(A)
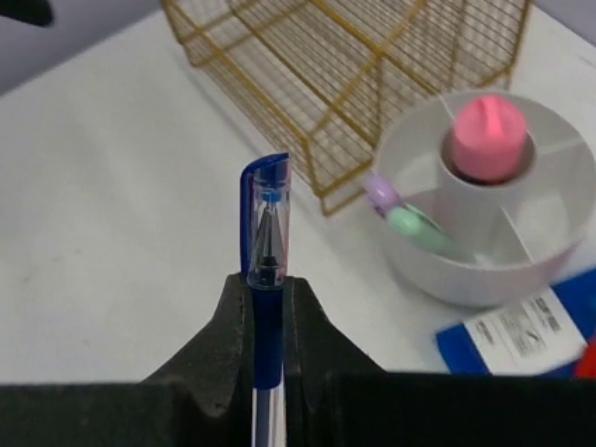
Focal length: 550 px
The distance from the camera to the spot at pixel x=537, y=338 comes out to 401 millimeters.
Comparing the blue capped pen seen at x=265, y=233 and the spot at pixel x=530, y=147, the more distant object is the spot at pixel x=530, y=147.
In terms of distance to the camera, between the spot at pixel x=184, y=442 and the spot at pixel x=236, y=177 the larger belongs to the spot at pixel x=236, y=177.
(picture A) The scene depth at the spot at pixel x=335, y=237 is 478 millimeters.
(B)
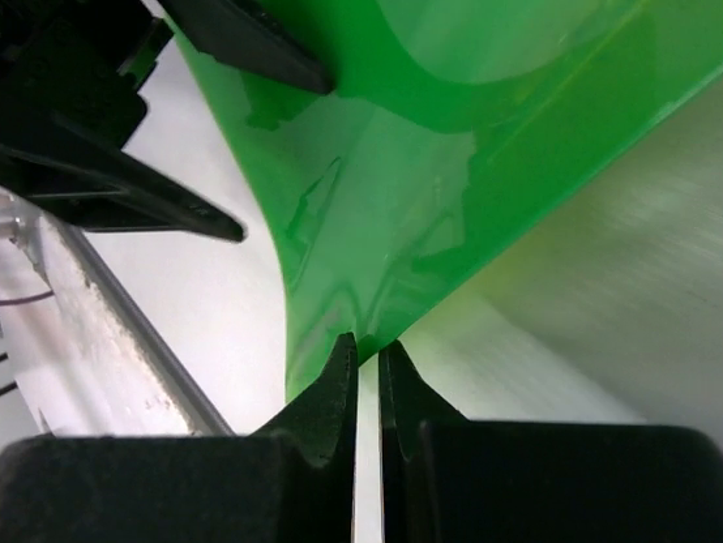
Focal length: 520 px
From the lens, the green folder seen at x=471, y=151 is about 156 millimeters away.
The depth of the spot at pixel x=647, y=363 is 133 millimeters.
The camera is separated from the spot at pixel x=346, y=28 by 177 millimeters.
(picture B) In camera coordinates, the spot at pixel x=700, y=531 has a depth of 29 millimeters.
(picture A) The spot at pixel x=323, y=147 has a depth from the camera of 525 millimeters.
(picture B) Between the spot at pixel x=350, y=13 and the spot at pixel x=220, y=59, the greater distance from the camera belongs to the spot at pixel x=220, y=59.
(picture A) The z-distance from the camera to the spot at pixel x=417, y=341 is 426 millimeters.
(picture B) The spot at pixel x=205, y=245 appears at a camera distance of 306 millimeters.
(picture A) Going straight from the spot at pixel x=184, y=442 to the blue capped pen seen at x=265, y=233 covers 96 millimeters.
